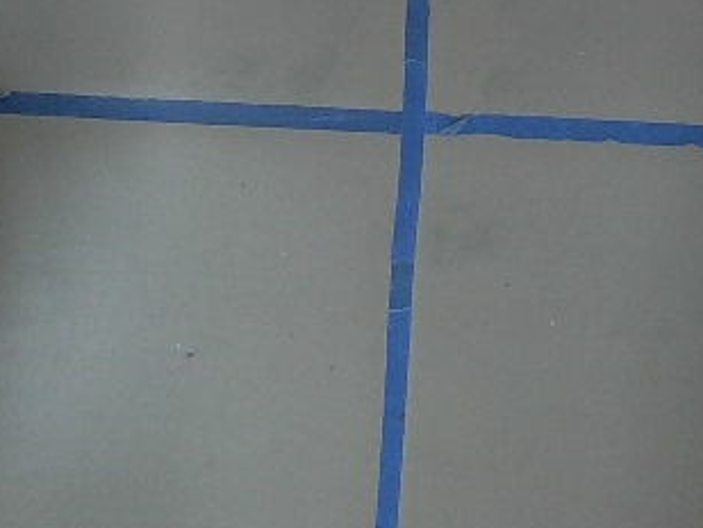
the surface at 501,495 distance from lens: 499mm
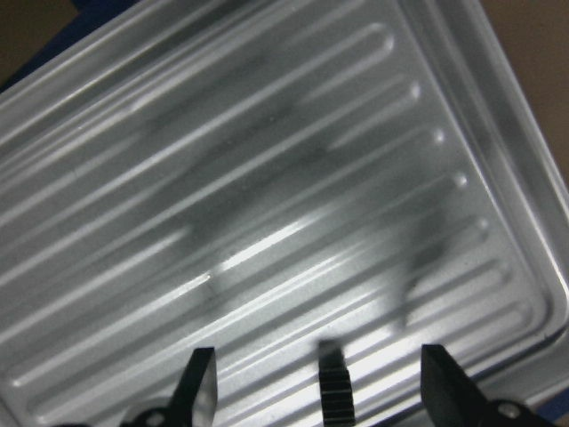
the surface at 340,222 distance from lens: 163mm
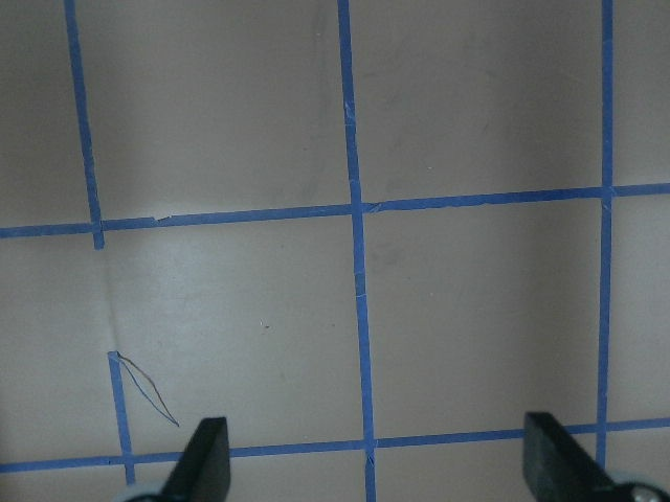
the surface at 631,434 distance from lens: 501mm
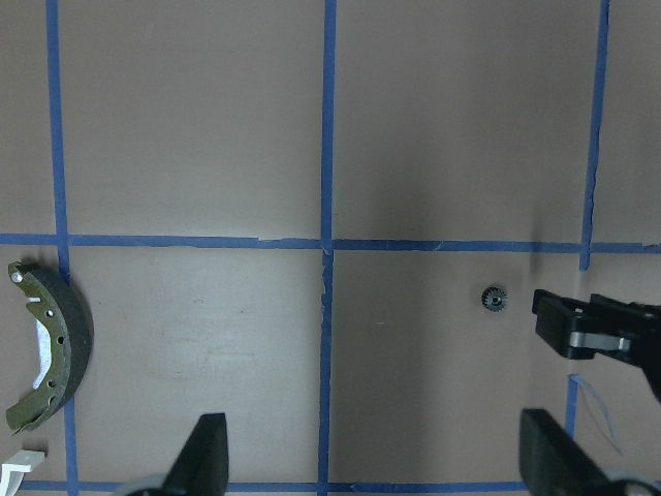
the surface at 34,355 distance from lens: 445mm
